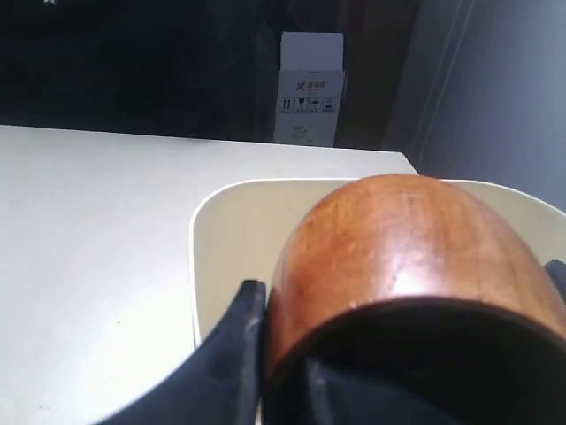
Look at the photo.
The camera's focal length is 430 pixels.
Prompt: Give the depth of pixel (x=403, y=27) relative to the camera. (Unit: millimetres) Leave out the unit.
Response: 1466

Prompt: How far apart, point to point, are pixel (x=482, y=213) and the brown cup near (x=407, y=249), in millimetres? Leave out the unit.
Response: 25

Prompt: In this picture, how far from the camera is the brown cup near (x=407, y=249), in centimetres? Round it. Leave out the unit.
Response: 8

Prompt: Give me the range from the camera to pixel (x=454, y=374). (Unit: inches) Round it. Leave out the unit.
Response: 5

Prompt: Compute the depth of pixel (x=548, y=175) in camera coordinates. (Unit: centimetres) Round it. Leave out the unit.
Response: 89

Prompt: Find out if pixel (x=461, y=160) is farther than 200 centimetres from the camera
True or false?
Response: false

